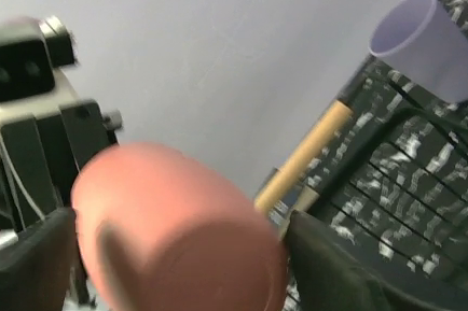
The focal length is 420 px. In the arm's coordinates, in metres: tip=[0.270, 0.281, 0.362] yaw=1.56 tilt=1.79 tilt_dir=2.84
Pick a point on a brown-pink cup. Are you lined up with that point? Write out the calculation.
Brown-pink cup: pixel (186, 262)
Where the gripper would land if lowered straight down: (181, 218)
Error right in the image: about 0.004 m
Error up in the image: about -0.027 m
Image right, in the arm's axes = (cos(yaw), sin(yaw)) = (cos(1.56), sin(1.56)) = (0.011, 1.000)
Image up, in the arm's axes = (-sin(yaw), cos(yaw)) = (-1.000, 0.011)
Move = error right * image right + error up * image up = 0.004 * (0.011, 1.000) + (-0.027) * (-1.000, 0.011) = (0.027, 0.004) m
Goal = tip + move = (0.270, 0.281) + (0.027, 0.004) = (0.297, 0.285) m
Distance to move = sqrt(0.027^2 + 0.004^2) = 0.027 m
Lined up (within 0.02 m)? 0.027 >= 0.02, so no
